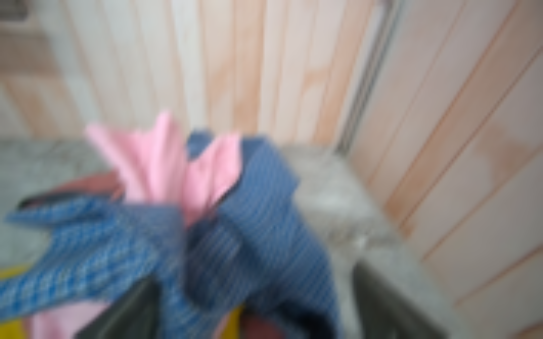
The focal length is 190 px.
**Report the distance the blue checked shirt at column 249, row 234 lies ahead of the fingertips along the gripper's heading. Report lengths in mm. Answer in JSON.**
{"answer_mm": 77}

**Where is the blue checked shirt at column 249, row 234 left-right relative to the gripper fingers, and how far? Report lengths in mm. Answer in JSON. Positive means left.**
{"left_mm": 7}

